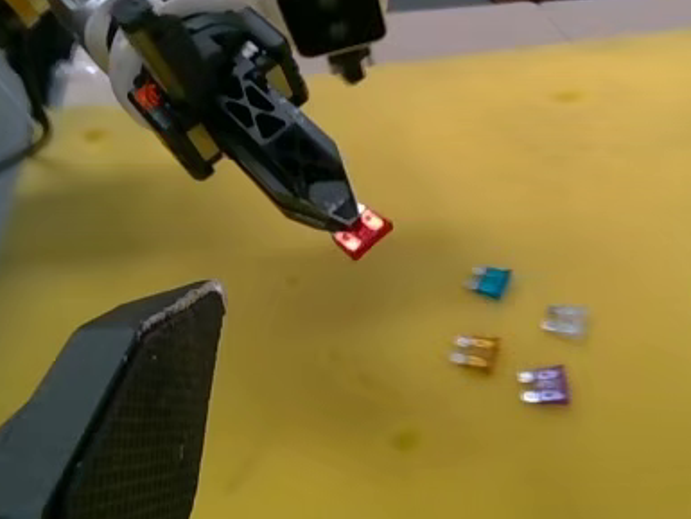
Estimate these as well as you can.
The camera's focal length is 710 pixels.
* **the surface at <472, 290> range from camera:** 33.1 centimetres.
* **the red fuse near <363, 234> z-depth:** 26.0 centimetres.
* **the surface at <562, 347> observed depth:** 30.3 centimetres.
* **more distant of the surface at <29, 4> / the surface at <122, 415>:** The surface at <29, 4>.
